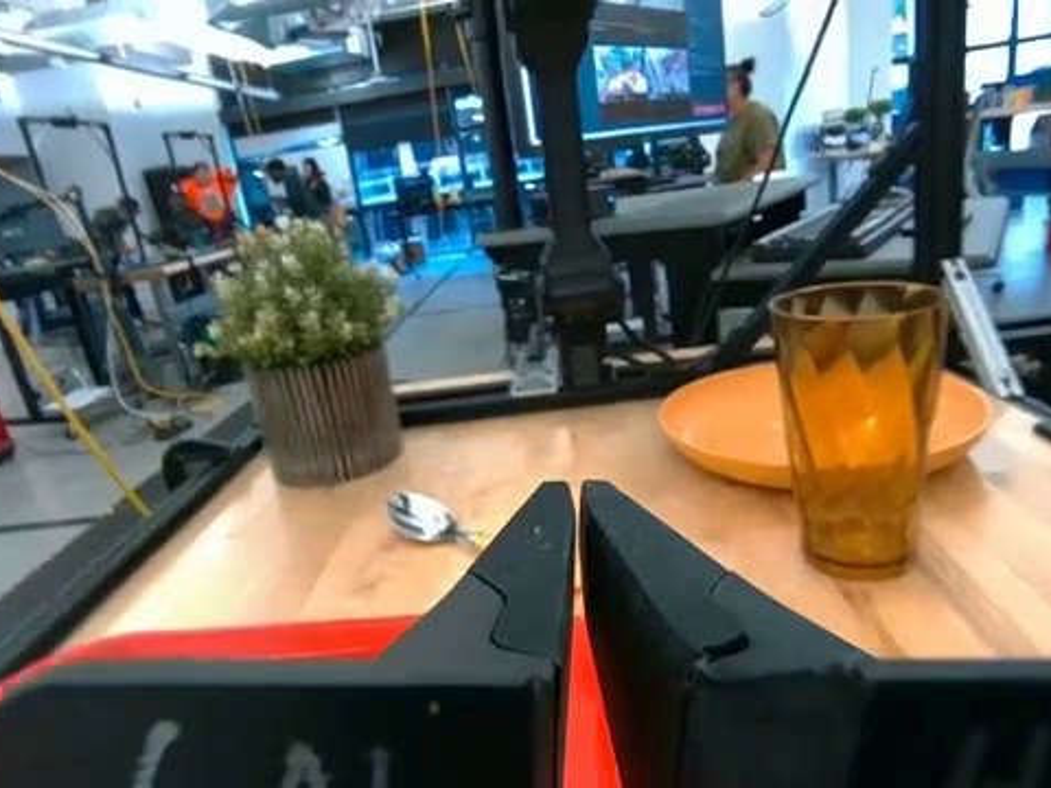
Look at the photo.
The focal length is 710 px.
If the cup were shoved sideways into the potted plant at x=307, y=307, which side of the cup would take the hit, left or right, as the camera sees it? Left.
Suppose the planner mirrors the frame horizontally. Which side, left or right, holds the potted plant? Right.
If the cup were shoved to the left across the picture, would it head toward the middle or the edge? The middle.
